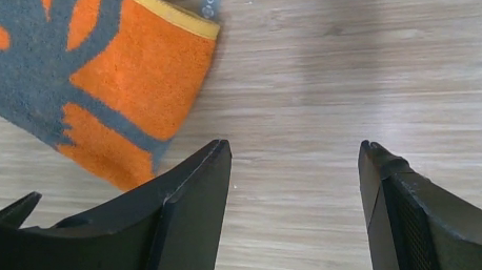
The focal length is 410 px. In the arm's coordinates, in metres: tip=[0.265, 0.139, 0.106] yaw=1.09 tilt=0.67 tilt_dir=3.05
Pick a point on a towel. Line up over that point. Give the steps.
Towel: pixel (89, 62)
Where the gripper would land: (343, 92)
Gap right in the image: about -0.162 m
Gap up in the image: about 0.012 m
Image right, in the arm's axes = (cos(yaw), sin(yaw)) = (cos(1.09), sin(1.09)) = (0.462, 0.887)
Image up, in the arm's axes = (-sin(yaw), cos(yaw)) = (-0.887, 0.462)
Move = gap right * image right + gap up * image up = -0.162 * (0.462, 0.887) + 0.012 * (-0.887, 0.462) = (-0.085, -0.138) m
Goal = tip + move = (0.265, 0.139) + (-0.085, -0.138) = (0.180, 0.001) m
Length of the move = sqrt((-0.085)^2 + (-0.138)^2) = 0.162 m
Lined up already (within 0.02 m)? 0.162 >= 0.02, so no
